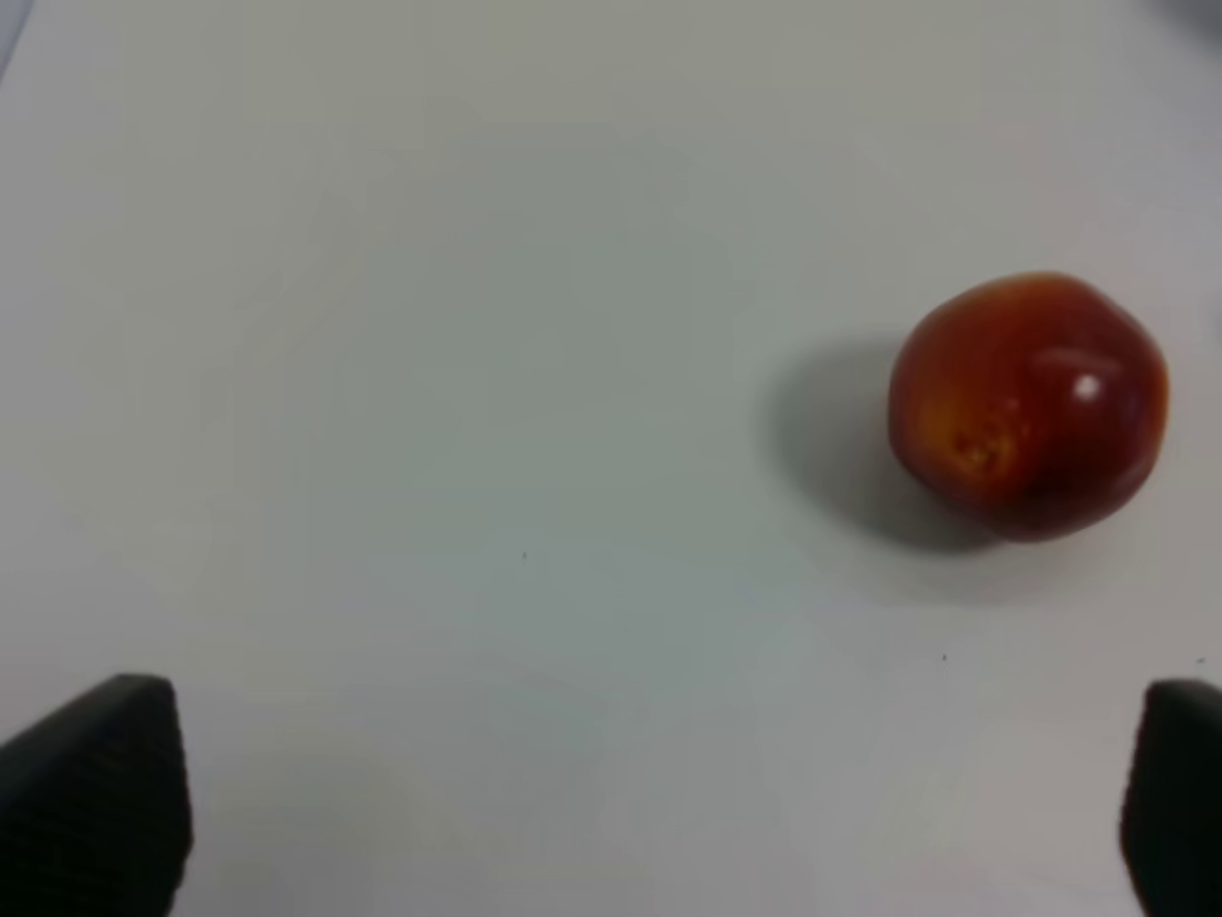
[request] How wide is the red apple from the gripper's point of view (metres)? A rough figure will do.
[reply] 0.07 m
